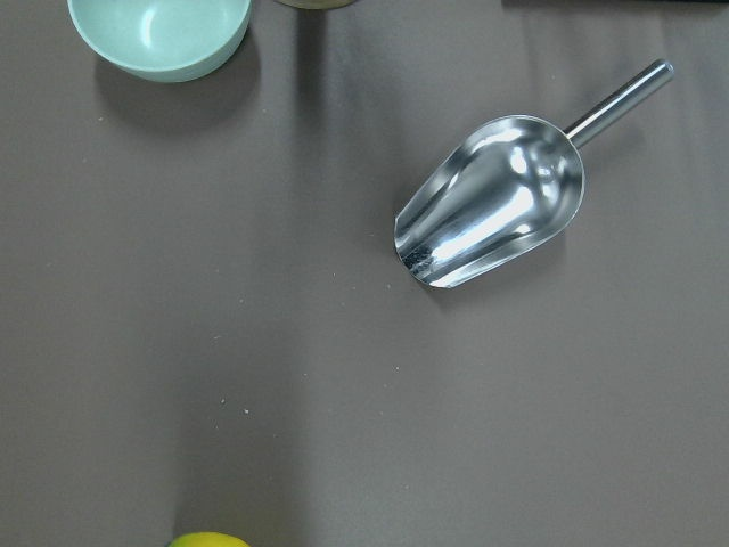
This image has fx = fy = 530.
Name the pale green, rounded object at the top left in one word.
Bowl
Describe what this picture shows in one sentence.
A shiny metal scoop lies on a grey surface, with a pale green bowl at the top left, a rounded yellow object partly visible at the bottom, and parts of other objects along the top edge.
what is distance of the steel scoop @ column 489, row 199 to the camera
Give it in cm. Return JSON.
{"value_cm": 39.6}
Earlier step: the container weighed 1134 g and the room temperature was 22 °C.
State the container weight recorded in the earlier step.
The container weighed 1134 g.
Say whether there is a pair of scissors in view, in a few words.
No, there are no scissors.
Estimate how far from the lens point column 206, row 431 is. Give it in cm. Return JSON.
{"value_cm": 39.3}
Tell me how far it is between point column 556, row 267 and the steel scoop @ column 489, row 199. Give it in cm. Return JSON.
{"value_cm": 7.9}
